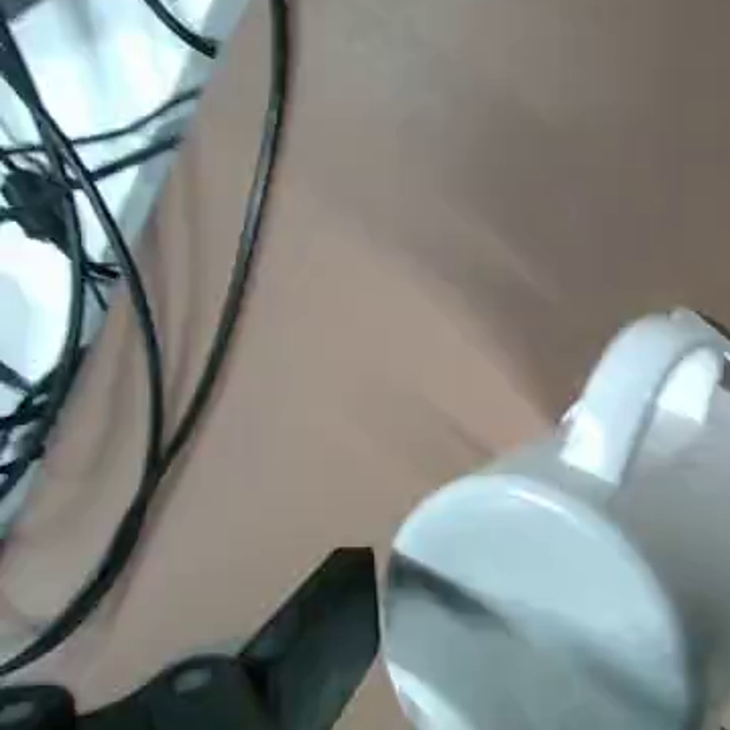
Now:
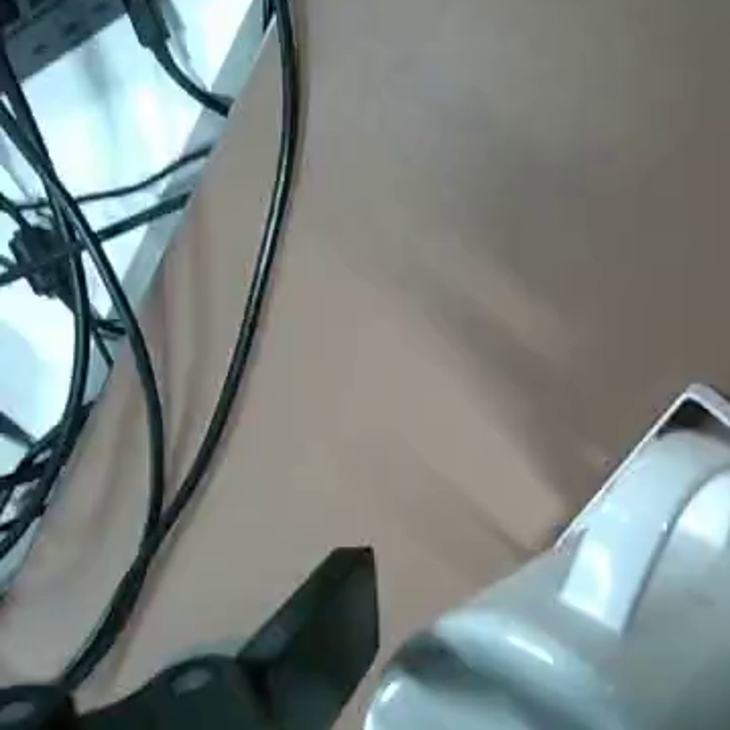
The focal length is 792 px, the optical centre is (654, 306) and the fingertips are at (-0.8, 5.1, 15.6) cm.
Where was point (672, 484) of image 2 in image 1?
[653, 355]
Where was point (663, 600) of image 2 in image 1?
[656, 467]
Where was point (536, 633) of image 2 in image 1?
[544, 488]
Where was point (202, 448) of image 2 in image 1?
[201, 378]
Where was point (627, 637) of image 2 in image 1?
[626, 490]
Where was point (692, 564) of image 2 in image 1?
[678, 435]
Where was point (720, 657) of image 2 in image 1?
[714, 514]
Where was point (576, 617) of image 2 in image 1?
[578, 474]
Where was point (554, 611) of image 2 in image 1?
[557, 468]
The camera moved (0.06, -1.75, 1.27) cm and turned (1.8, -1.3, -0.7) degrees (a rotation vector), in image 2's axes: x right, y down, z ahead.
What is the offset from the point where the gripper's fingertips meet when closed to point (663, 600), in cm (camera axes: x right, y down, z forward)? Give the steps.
In image 1: (656, 467)
Lens distortion: small
Without the rotation = (656, 467) rotated by (-1.8, 1.3, 0.7) degrees = (672, 493)
Parallax in y = 493 - 600 = -107 px
Pixels from centre = 493 - 306 = 187 px
Depth = (focal length * move down - pixels from centre * move ahead) / parallax = (792 * (-1.75) - 187 * 1.27) / (-107) = (-1386 - 237.49) / (-107) = -1623.49 / (-107) = 15.2 cm
Right of the camera = (x - centre x) * depth / focal length = (663 - 654) * 15.2 / 792 = 0.2 cm
Down from the camera = (y - centre y) * depth / focal length = (600 - 306) * 15.2 / 792 = 5.6 cm
Offset = (right, down, depth) - fingertips = (0.2, 5.6, 15.2) - (-0.8, 5.1, 15.6) = (1.0, 0.5, -0.4) cm
Between the fingers? yes
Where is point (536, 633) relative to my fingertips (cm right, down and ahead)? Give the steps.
In image 1: (544, 488)
Lens distortion: small
Without the rotation = (544, 488) rotated by (-1.8, 1.3, 0.7) degrees = (559, 513)
Parallax in y = 513 - 633 = -120 px
Pixels from centre = 513 - 306 = 207 px
Depth = (focal length * move down - pixels from centre * move ahead) / parallax = (792 * (-1.75) - 207 * 1.27) / (-120) = (-1386 - 262.89) / (-120) = -1648.89 / (-120) = 13.7 cm
Right of the camera = (x - centre x) * depth / focal length = (536 - 654) * 13.7 / 792 = -2.0 cm
Down from the camera = (y - centre y) * depth / focal length = (633 - 306) * 13.7 / 792 = 5.7 cm
Offset = (right, down, depth) - fingertips = (-2.0, 5.7, 13.7) - (-0.8, 5.1, 15.6) = (-1.2, 0.6, -1.9) cm
Between the fingers? yes
